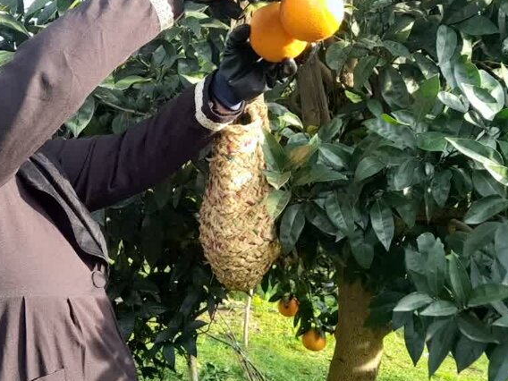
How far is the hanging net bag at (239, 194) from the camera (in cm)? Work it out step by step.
Edge pixels: (231, 124), (244, 292)
Actual span ~ 33.4 cm
Span in pixels = sqrt((244 - 231)**2 + (292 - 124)**2) = 169 px
Focal length ~ 800 px
Distance from the camera = focal length * actual span / span in pixels = 800 * 33.4 / 169 = 158.1 cm
